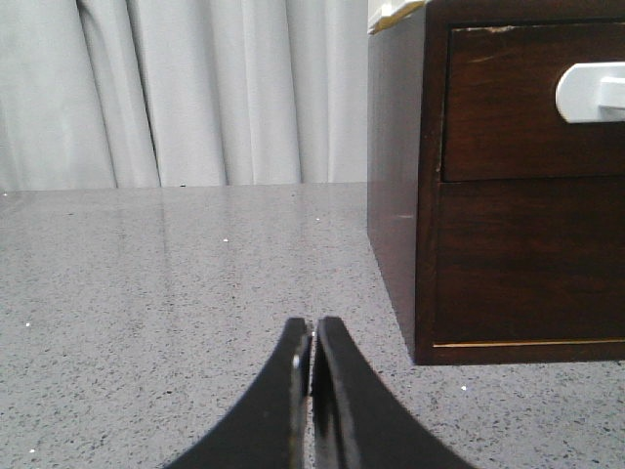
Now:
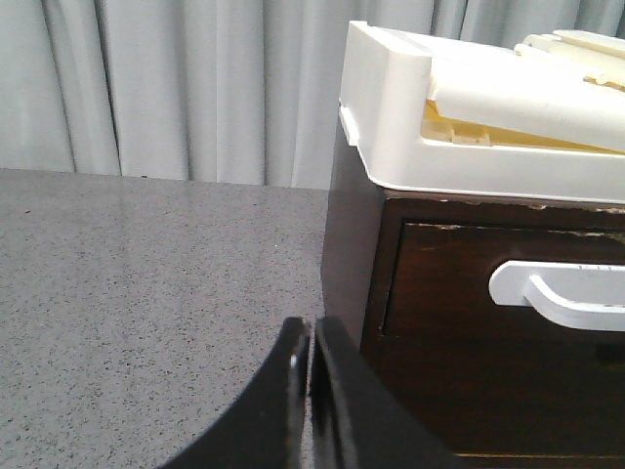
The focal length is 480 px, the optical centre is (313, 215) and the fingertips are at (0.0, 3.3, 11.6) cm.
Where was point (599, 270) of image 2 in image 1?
out of view
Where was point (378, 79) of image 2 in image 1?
out of view
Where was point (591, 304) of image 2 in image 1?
out of view
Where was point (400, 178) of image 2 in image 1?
out of view
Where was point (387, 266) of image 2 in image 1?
[437, 87]
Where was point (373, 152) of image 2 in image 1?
out of view
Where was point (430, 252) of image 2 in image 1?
[484, 64]
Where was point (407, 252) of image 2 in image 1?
[459, 67]
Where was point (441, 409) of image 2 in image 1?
[522, 280]
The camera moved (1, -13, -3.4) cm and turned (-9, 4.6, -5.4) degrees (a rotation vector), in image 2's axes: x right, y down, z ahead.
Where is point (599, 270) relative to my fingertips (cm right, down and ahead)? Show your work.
In image 1: out of view, so can't triangulate
Depth ≈ 27.9 cm
Right of the camera = (x - centre x) * depth / focal length = (599 - 313) * 27.9 / 480 = 16.6 cm
Down from the camera = (y - centre y) * depth / focal length = (270 - 215) * 27.9 / 480 = 3.2 cm
Offset = (right, down, depth) - fingertips = (16.6, 3.2, 27.9) - (0.0, 3.3, 11.6) = (16.6, -0.1, 16.3) cm
Is that point where the fingertips would close? no
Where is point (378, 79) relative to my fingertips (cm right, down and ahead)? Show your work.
In image 1: out of view, so can't triangulate
Depth ≈ 28.1 cm
Right of the camera = (x - centre x) * depth / focal length = (378 - 313) * 28.1 / 480 = 3.8 cm
Down from the camera = (y - centre y) * depth / focal length = (79 - 215) * 28.1 / 480 = -8.0 cm
Offset = (right, down, depth) - fingertips = (3.8, -8.0, 28.1) - (0.0, 3.3, 11.6) = (3.8, -11.3, 16.5) cm
Is that point where the fingertips would close? no
